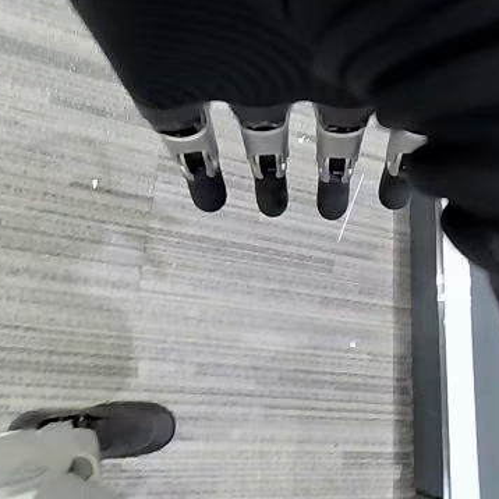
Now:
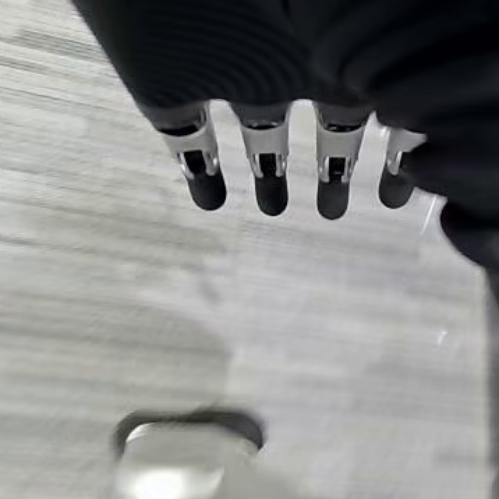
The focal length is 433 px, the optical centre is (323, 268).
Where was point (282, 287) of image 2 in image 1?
[192, 298]
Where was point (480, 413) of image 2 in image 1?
[386, 416]
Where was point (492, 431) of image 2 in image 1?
[397, 433]
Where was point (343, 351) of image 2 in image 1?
[256, 363]
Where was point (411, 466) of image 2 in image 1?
[320, 472]
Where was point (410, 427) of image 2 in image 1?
[320, 434]
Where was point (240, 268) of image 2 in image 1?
[146, 277]
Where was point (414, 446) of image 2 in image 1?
[323, 453]
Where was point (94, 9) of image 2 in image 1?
on the gripper
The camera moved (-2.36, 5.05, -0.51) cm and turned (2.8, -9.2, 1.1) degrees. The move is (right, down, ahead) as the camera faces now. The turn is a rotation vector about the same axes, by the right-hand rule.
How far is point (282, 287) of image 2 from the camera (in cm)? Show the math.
In image 1: (192, 298)
Lens distortion: small
Corrected for the turn = (192, 298) rotated by (-2.8, 9.2, -1.1) degrees = (265, 320)
Shift in y = 320 - 287 = 33 px
Pixels from centre = 320 - 268 = 52 px
Depth = (focal length * move down - pixels from centre * move ahead) / shift = (433 * 5.05 - 52 * (-0.51)) / 33 = (2186.65 - (-26.52)) / 33 = 2213.17 / 33 = 67.1 cm
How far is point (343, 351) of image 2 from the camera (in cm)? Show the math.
In image 1: (256, 363)
Lens distortion: small
Corrected for the turn = (256, 363) rotated by (-2.8, 9.2, -1.1) degrees = (328, 385)
Shift in y = 385 - 351 = 34 px
Pixels from centre = 385 - 268 = 117 px
Depth = (focal length * move down - pixels from centre * move ahead) / shift = (433 * 5.05 - 117 * (-0.51)) / 34 = (2186.65 - (-59.67)) / 34 = 2246.32 / 34 = 66.1 cm
